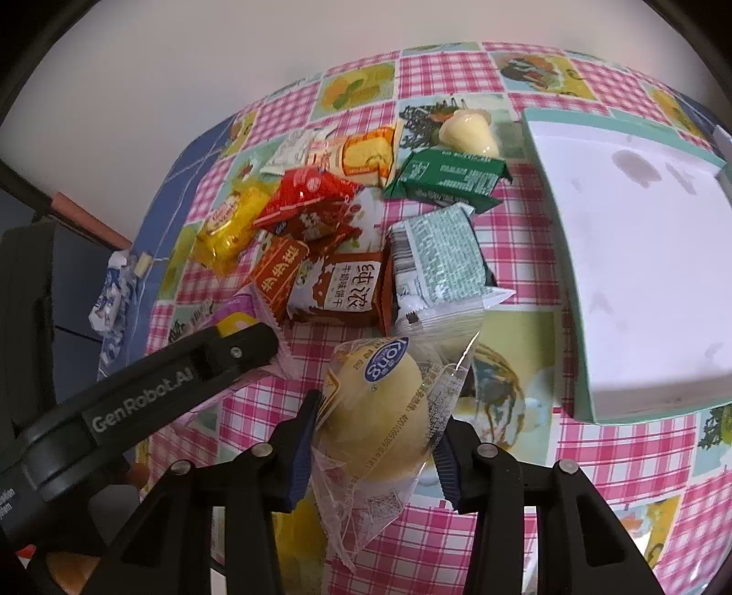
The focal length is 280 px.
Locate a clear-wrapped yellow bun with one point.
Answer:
(379, 402)

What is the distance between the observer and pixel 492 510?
51 millimetres

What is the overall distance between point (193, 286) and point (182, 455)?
0.18 metres

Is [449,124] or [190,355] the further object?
[449,124]

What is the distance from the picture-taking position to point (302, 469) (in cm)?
7.7

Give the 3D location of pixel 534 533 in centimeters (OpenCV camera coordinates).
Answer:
(9.2, 11.9, 10.5)

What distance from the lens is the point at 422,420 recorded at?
0.285 feet

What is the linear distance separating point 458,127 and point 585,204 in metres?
0.11

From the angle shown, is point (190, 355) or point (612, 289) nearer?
point (190, 355)

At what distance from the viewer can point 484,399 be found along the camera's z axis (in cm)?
14.3

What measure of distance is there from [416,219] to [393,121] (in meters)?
0.16

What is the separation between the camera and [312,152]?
20.2cm

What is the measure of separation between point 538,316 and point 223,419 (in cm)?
24.3

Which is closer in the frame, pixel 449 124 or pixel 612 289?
pixel 612 289

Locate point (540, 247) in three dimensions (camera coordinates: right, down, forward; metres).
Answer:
(0.109, -0.048, 0.153)

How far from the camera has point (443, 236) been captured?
15.0 centimetres

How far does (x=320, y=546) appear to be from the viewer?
14.3cm

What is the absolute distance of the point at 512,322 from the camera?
0.487 feet
